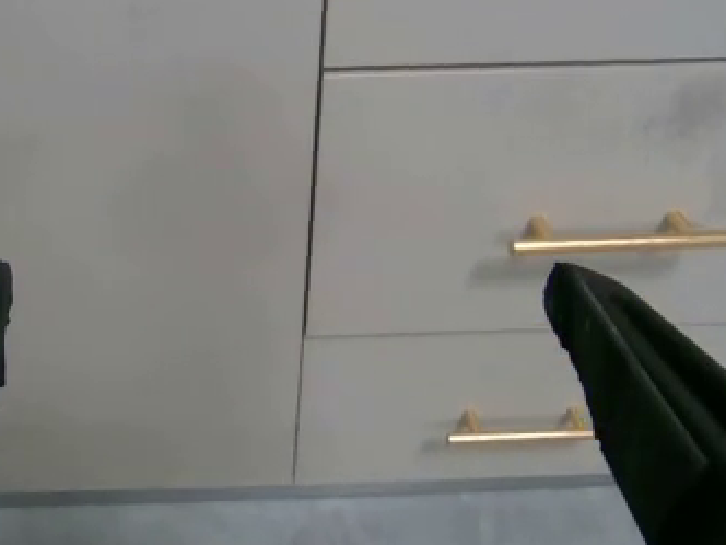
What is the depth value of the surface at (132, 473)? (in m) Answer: 0.616
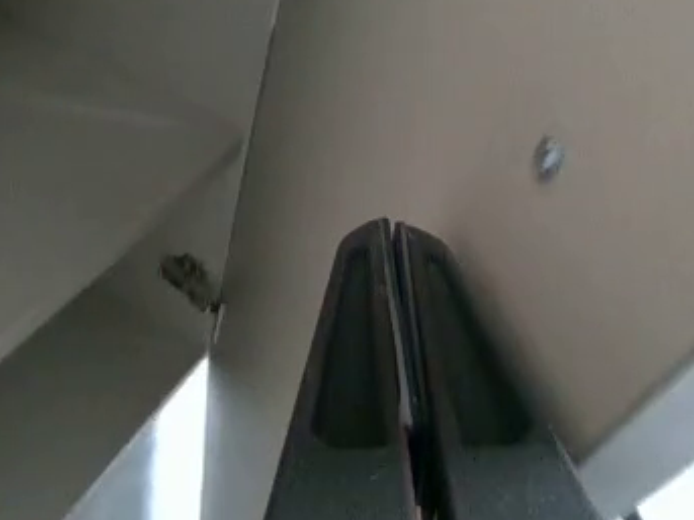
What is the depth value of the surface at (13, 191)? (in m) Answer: 0.376
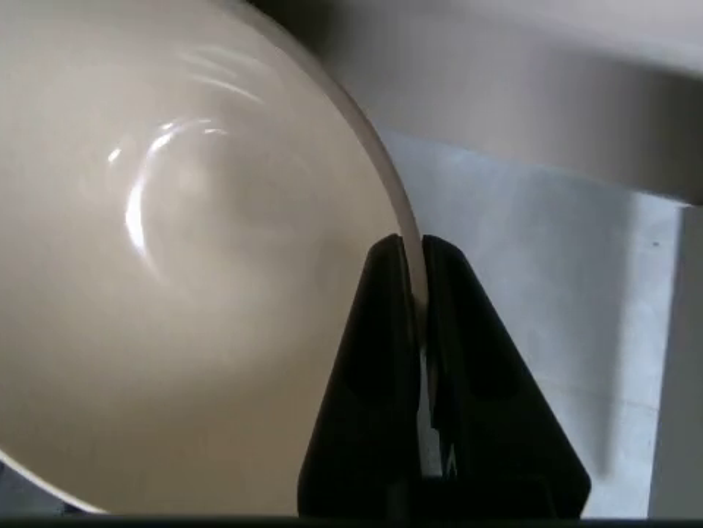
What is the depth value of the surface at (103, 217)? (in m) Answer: 0.186
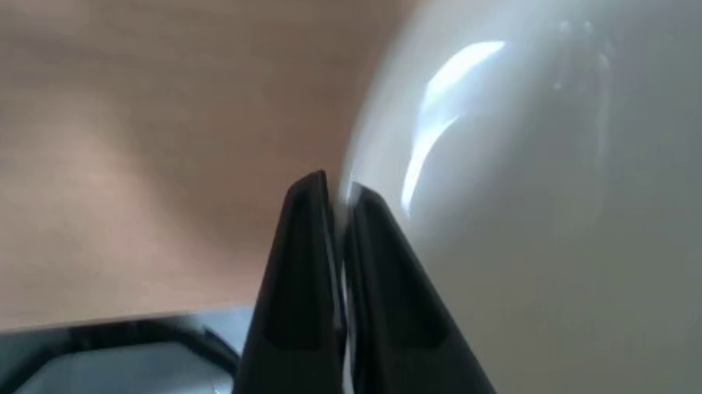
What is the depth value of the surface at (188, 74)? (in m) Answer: 0.139
